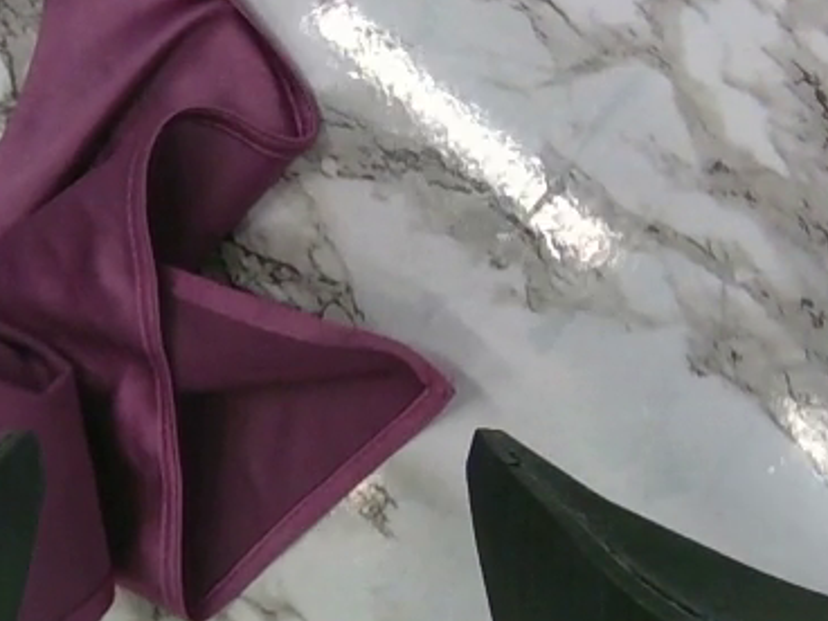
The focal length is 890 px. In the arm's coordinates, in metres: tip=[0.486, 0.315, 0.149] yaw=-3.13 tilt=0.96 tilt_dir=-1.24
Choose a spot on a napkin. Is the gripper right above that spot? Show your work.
Napkin: at (77, 399)
Going straight down, the gripper lands at: (431, 407)
Gap right in the image ≈ -0.109 m
Gap up in the image ≈ 0.002 m
Image right, in the arm's axes = (cos(yaw), sin(yaw)) = (cos(-3.13), sin(-3.13)) = (-1.000, -0.012)
Image up, in the arm's axes = (-sin(yaw), cos(yaw)) = (0.012, -1.000)
Move = gap right × image right + gap up × image up = -0.109 × (-1.000, -0.012) + 0.002 × (0.012, -1.000) = (0.109, -0.001) m
Goal = tip + move = (0.486, 0.315) + (0.109, -0.001) = (0.595, 0.314) m
Length of the move = √(0.109² + (-0.001)²) = 0.109 m
Lined up (within 0.02 m)? 0.109 ≥ 0.02, so no
